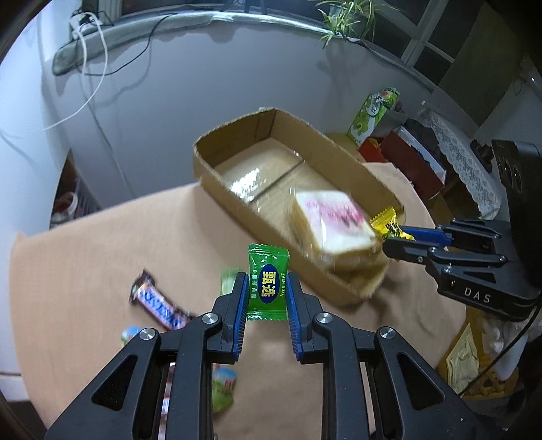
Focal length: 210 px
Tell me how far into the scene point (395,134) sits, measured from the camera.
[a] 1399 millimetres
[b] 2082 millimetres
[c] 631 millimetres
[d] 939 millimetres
[c]
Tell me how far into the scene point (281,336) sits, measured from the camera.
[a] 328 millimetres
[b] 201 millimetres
[b]
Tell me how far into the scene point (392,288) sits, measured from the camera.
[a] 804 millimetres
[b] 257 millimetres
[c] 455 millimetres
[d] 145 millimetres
[b]
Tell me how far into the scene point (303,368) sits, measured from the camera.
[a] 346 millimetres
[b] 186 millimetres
[b]
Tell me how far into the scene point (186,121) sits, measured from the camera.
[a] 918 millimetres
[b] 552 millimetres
[b]
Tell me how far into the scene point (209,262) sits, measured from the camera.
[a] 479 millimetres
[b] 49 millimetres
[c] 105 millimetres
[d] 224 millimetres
[d]
